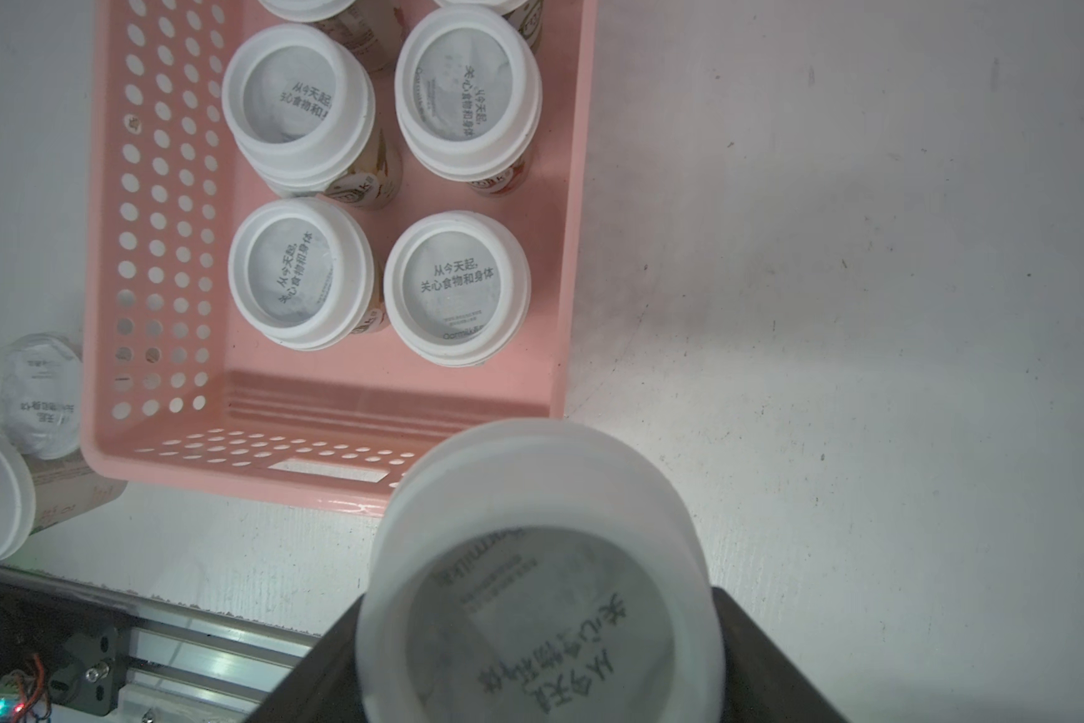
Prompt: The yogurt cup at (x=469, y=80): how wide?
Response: Width-wise, the yogurt cup at (x=469, y=80) comes in at 71 mm.

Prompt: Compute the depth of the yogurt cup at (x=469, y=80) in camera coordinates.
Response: The range from the camera to the yogurt cup at (x=469, y=80) is 207 mm.

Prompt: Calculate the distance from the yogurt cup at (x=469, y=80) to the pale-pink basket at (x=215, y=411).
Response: The direct distance between the yogurt cup at (x=469, y=80) and the pale-pink basket at (x=215, y=411) works out to 264 mm.

